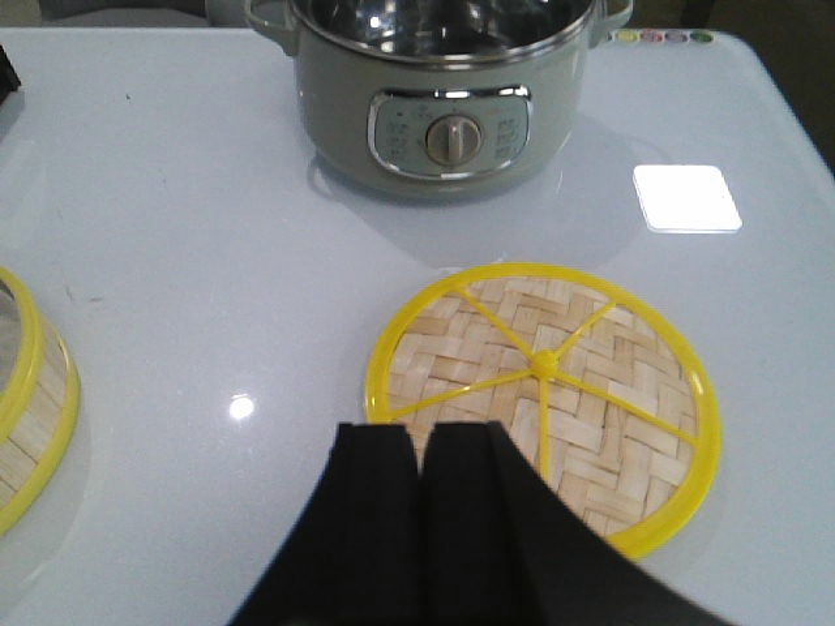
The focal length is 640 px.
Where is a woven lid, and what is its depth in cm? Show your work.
Pixel: (546, 351)
Edges: (396, 314), (715, 465)
Span in pixels = √((715 - 396)² + (465 - 314)²) = 353 px
Actual span ≈ 21.8 cm
Distance from the camera = focal length × actual span / span in pixels = 640 × 21.8 / 353 = 39.5 cm
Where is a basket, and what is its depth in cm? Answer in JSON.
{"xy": [39, 378], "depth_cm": 37.8}
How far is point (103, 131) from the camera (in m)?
0.606
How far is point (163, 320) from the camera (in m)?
0.468
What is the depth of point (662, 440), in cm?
38.3
